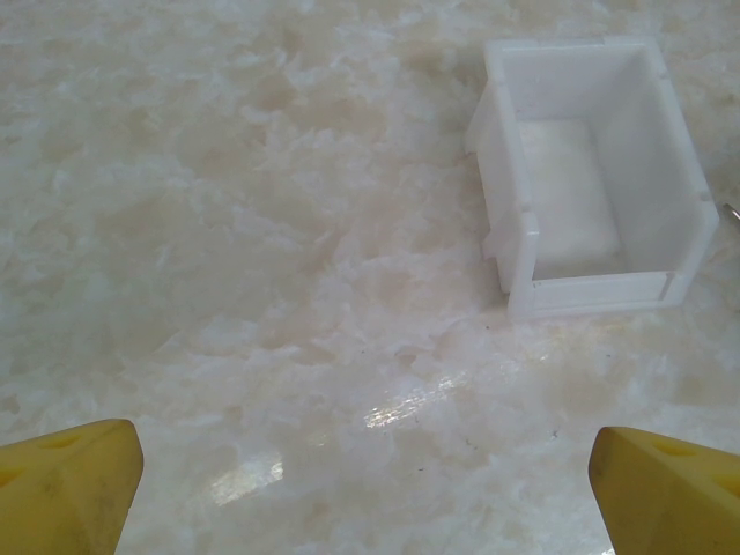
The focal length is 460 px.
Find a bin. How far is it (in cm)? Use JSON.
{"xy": [508, 195], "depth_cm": 28.8}
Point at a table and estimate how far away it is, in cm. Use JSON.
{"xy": [231, 232], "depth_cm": 34.0}
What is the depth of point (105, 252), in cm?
33.2
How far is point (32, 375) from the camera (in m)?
0.304
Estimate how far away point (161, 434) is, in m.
0.296
